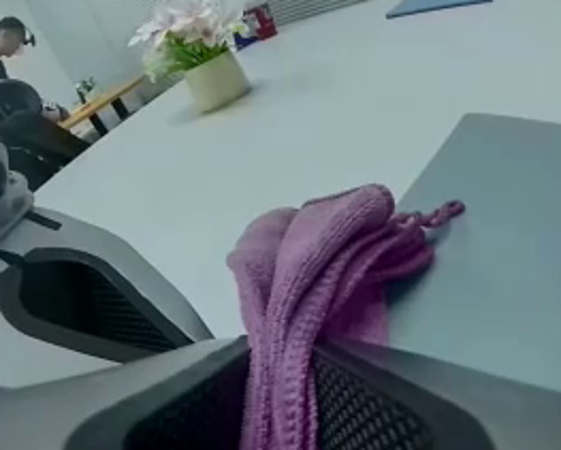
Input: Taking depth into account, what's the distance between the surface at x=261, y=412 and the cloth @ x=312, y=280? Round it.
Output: 0.05 metres
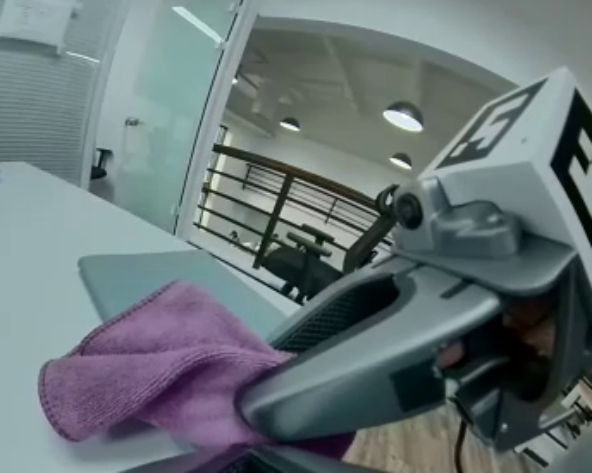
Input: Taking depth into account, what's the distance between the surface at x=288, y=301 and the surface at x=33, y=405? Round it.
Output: 0.27 metres
